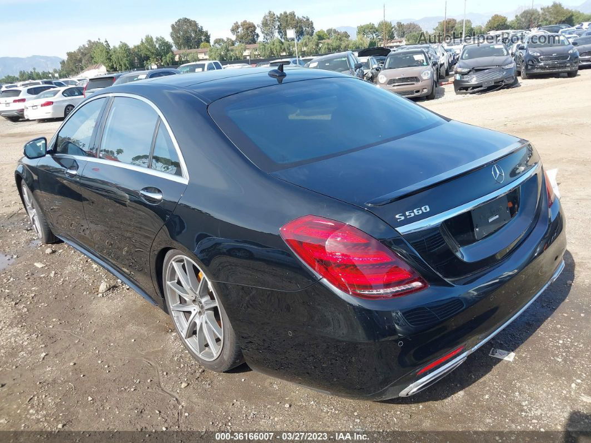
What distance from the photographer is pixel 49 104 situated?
20.9 meters

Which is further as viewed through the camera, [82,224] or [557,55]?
[557,55]

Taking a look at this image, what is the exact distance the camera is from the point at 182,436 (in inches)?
101

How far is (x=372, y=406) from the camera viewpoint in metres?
2.64

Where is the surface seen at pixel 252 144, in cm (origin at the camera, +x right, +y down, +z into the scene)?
(-22, -40, 269)

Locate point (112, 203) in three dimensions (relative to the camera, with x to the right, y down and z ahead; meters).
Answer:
(-1.23, -0.12, 3.45)

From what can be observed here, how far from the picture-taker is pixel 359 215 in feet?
6.91

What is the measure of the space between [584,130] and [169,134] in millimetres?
8027

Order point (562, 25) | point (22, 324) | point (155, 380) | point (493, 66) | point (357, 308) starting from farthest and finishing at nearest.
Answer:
point (562, 25) > point (493, 66) > point (22, 324) > point (155, 380) > point (357, 308)

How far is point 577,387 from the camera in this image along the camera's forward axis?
2598mm

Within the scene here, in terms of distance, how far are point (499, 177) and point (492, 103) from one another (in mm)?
11897

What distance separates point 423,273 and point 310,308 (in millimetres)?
500

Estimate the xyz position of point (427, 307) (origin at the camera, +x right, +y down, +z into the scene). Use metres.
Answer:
(0.55, 0.36, 2.12)

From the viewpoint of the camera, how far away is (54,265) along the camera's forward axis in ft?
16.6

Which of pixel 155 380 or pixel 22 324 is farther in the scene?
pixel 22 324

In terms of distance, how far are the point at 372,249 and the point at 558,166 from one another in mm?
5380

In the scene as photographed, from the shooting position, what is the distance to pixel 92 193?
370 centimetres

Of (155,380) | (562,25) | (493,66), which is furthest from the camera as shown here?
(562,25)

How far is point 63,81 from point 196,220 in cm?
4121

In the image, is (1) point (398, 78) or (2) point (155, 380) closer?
(2) point (155, 380)

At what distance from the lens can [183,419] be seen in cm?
269

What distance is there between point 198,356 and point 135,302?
50.4 inches

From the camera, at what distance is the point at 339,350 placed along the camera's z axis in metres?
2.16
